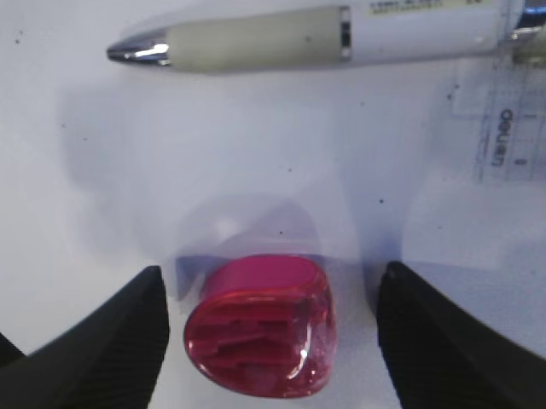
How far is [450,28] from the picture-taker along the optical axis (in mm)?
86

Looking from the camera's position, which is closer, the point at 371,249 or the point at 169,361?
the point at 371,249

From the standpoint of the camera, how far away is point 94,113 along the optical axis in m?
0.112

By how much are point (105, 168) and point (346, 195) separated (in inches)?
2.64

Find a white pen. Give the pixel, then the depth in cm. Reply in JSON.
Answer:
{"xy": [324, 38], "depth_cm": 8.9}

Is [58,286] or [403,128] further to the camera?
[58,286]

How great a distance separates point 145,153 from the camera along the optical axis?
0.114m

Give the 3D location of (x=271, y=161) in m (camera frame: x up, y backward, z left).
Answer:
(0.007, -0.111, 0.001)

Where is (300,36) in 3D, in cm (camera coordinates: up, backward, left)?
(3.3, -9.0, -0.6)

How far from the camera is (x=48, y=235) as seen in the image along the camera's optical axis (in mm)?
128

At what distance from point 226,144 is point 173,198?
0.90 inches

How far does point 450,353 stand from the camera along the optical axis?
0.078 meters

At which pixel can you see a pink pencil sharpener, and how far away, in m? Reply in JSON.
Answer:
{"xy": [261, 329], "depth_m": 0.110}

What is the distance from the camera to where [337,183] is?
111 mm

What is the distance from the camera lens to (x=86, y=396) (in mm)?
71

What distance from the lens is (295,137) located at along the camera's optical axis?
0.352 ft

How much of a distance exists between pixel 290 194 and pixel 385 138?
0.029m

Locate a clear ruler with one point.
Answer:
(510, 118)

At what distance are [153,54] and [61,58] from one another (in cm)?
2.9
